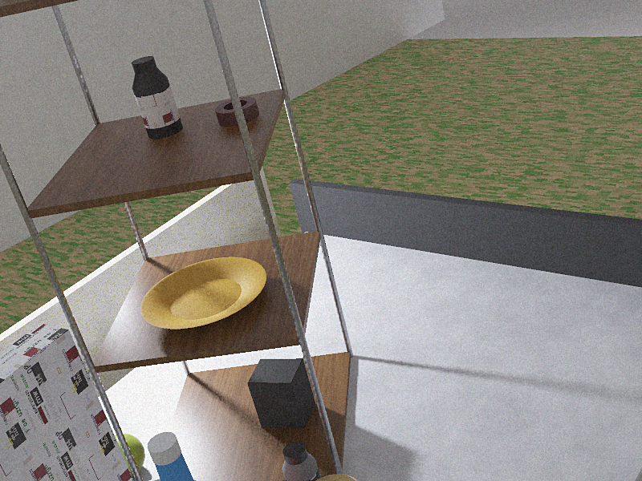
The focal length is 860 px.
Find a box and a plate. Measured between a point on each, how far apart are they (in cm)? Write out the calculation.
Box: at (282, 393), depth ≈ 125.2 cm
Plate: at (203, 293), depth ≈ 121.8 cm
Difference across the image ≈ 18.4 cm
Depth difference = 125.2 − 121.8 = 3.4 cm
Straight-line distance = √(difference across the image² + depth difference²) = √(18.4² + 3.4²) = 18.7 cm
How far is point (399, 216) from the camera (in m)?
1.673
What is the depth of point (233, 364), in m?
1.484
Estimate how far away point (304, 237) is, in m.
1.308
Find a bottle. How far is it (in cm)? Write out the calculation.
Pixel: (299, 463)
Edge pixels: (284, 461), (315, 461)
Size in the image = 315 − 284 = 31 px
Real size ≈ 4.2 cm
Distance = focal length × real size / size in the image = 860 × 4.2 / 31 = 116.5 cm
